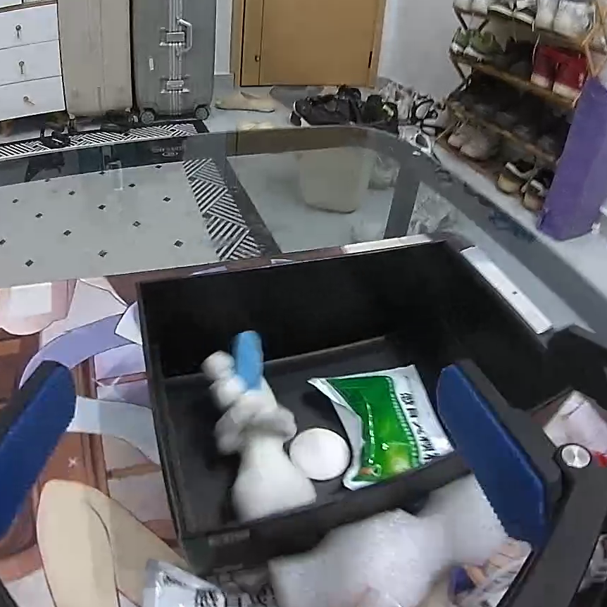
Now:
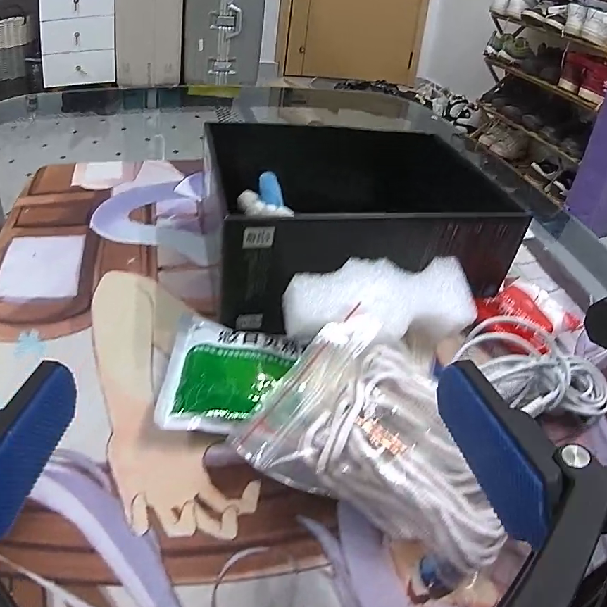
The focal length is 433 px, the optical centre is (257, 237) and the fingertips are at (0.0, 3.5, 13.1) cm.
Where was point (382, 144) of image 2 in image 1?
[375, 265]
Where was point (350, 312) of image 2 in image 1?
[353, 599]
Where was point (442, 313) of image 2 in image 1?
[462, 555]
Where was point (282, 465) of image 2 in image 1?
out of view
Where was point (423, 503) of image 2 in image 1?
out of view
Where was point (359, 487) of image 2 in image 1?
out of view
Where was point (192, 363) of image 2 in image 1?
out of view
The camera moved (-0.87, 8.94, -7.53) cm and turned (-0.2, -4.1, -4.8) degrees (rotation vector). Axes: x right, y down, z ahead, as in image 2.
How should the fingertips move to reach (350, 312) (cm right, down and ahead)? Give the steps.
Same point in image 1: (353, 599)
Lens distortion: too large to triangulate
Depth by eye: about 17.3 cm
Right of the camera = (x - centre x) * depth / focal length = (350 - 257) * 17.3 / 433 = 3.7 cm
Down from the camera = (y - centre y) * depth / focal length = (312 - 237) * 17.3 / 433 = 3.0 cm
Offset = (right, down, depth) - fingertips = (3.7, 3.0, 17.3) - (0.0, 3.5, 13.1) = (3.7, -0.5, 4.2) cm
Between the fingers? no
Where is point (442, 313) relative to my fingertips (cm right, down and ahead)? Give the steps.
Same point in image 1: (462, 555)
Lens distortion: too large to triangulate
Depth by eye: about 18.4 cm
Right of the camera: about 8.5 cm
Down from the camera: about 3.5 cm
Offset = (right, down, depth) - fingertips = (8.5, 3.5, 18.4) - (0.0, 3.5, 13.1) = (8.5, 0.0, 5.3) cm
Between the fingers? no
